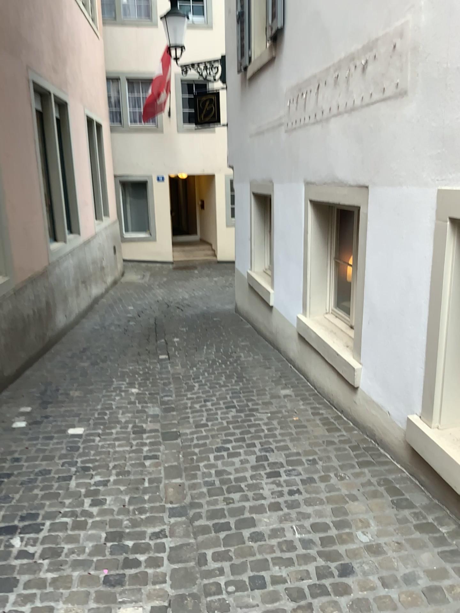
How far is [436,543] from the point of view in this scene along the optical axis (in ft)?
7.13

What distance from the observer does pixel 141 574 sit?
2092 millimetres

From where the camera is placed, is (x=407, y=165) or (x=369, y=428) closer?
(x=407, y=165)

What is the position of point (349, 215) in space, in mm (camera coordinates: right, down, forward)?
(1048, -731, 4426)

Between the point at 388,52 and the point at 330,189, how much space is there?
58.5 inches

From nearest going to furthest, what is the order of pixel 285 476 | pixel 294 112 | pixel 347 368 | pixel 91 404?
pixel 285 476 < pixel 347 368 < pixel 91 404 < pixel 294 112

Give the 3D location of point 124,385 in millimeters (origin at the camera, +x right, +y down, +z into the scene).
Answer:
(-915, 752, 4473)

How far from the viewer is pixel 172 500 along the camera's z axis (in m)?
2.63

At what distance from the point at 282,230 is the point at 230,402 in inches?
68.3

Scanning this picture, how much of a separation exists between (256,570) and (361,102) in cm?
261

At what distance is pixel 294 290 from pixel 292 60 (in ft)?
6.61

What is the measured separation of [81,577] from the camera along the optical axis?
2070 millimetres

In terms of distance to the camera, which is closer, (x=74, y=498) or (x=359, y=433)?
(x=74, y=498)

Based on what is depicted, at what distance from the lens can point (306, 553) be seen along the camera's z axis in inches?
85.6

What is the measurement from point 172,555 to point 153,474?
28.9 inches

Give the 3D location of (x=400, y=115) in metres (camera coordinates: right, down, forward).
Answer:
(0.88, -0.96, 2.64)

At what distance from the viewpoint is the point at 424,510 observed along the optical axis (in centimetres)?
240

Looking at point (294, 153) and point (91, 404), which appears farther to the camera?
point (294, 153)

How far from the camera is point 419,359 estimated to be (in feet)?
8.46

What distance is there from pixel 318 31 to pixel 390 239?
1.90m

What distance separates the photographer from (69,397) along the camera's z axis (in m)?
4.19

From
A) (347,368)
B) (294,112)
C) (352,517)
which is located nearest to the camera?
(352,517)

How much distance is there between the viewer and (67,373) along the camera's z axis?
4.79 metres
